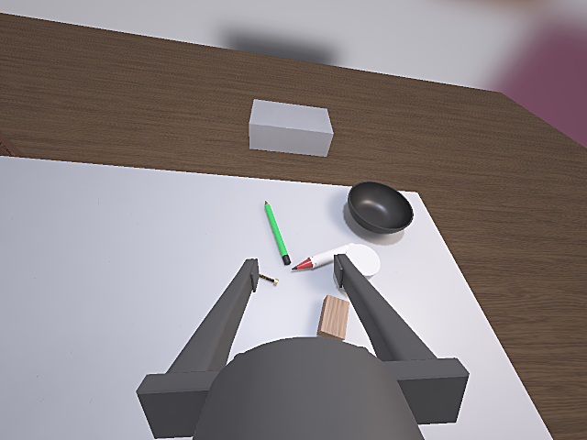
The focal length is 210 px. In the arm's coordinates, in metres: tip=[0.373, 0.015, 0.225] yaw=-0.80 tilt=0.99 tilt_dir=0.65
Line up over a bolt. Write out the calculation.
Bolt: pixel (269, 279)
Going straight down, the gripper lands at: (276, 325)
Offset right in the image ≈ -0.012 m
Offset up in the image ≈ 0.063 m
Image right, in the arm's axes = (cos(yaw), sin(yaw)) = (cos(-0.80), sin(-0.80)) = (0.697, -0.717)
Image up, in the arm's axes = (-sin(yaw), cos(yaw)) = (0.717, 0.697)
Move = offset right · image right + offset up · image up = -0.012 · (0.697, -0.717) + 0.063 · (0.717, 0.697) = (0.037, 0.053) m
Goal = tip + move = (0.373, 0.015) + (0.037, 0.053) = (0.410, 0.068) m
Length of the move = √(0.037² + 0.053²) = 0.065 m
Lined up before the move (within 0.02 m)? 0.065 ≥ 0.02, so no
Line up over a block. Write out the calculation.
Block: pixel (333, 318)
Going straight down, the gripper lands at: (276, 325)
Offset right in the image ≈ 0.074 m
Offset up in the image ≈ 0.002 m
Image right, in the arm's axes = (cos(yaw), sin(yaw)) = (cos(-0.80), sin(-0.80)) = (0.697, -0.717)
Image up, in the arm's axes = (-sin(yaw), cos(yaw)) = (0.717, 0.697)
Move = offset right · image right + offset up · image up = 0.074 · (0.697, -0.717) + 0.002 · (0.717, 0.697) = (0.053, -0.052) m
Goal = tip + move = (0.373, 0.015) + (0.053, -0.052) = (0.426, -0.037) m
Length of the move = √(0.053² + (-0.052)²) = 0.074 m
Lined up before the move (within 0.02 m)? 0.074 ≥ 0.02, so no
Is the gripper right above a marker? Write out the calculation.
Marker: pixel (323, 258)
Going straight down, the gripper lands at: (276, 325)
Offset right in the image ≈ 0.074 m
Offset up in the image ≈ 0.095 m
Image right, in the arm's axes = (cos(yaw), sin(yaw)) = (cos(-0.80), sin(-0.80)) = (0.697, -0.717)
Image up, in the arm's axes = (-sin(yaw), cos(yaw)) = (0.717, 0.697)
Move = offset right · image right + offset up · image up = 0.074 · (0.697, -0.717) + 0.095 · (0.717, 0.697) = (0.120, 0.013) m
Goal = tip + move = (0.373, 0.015) + (0.120, 0.013) = (0.493, 0.028) m
Length of the move = √(0.120² + 0.013²) = 0.121 m
Lined up (within 0.02 m)? 0.121 ≥ 0.02, so no
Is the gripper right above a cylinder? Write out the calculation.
Cylinder: pixel (362, 261)
Going straight down, the gripper lands at: (276, 325)
Offset right in the image ≈ 0.114 m
Offset up in the image ≈ 0.065 m
Image right, in the arm's axes = (cos(yaw), sin(yaw)) = (cos(-0.80), sin(-0.80)) = (0.697, -0.717)
Image up, in the arm's axes = (-sin(yaw), cos(yaw)) = (0.717, 0.697)
Move = offset right · image right + offset up · image up = 0.114 · (0.697, -0.717) + 0.065 · (0.717, 0.697) = (0.126, -0.036) m
Goal = tip + move = (0.373, 0.015) + (0.126, -0.036) = (0.499, -0.021) m
Length of the move = √(0.126² + (-0.036)²) = 0.131 m
Lined up (within 0.02 m)? 0.131 ≥ 0.02, so no
